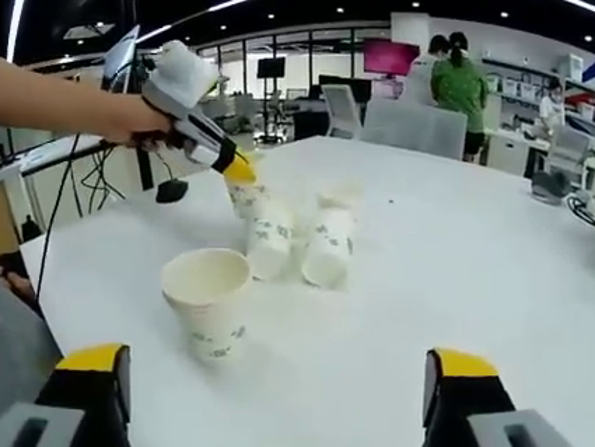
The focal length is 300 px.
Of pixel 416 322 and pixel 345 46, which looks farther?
pixel 345 46

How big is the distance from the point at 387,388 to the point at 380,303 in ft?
0.392

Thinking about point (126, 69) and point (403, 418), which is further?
point (126, 69)

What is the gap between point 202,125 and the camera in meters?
0.351

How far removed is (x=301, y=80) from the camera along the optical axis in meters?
5.422

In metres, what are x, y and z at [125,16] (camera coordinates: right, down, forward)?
(-0.448, -0.550, 0.539)

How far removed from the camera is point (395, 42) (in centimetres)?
259.3

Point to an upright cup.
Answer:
[207,297]

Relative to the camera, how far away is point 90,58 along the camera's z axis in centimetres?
437.4

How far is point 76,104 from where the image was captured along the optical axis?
0.234 metres

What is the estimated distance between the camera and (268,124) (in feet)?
17.119

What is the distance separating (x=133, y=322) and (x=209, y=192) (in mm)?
412

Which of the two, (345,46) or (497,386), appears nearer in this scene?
(497,386)

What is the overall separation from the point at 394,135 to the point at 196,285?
111.8 centimetres

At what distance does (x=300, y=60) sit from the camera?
5300 mm

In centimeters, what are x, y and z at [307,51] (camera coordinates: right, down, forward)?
(25.0, -344.3, 520.9)

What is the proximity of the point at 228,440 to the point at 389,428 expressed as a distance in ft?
0.415

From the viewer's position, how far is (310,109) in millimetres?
4685
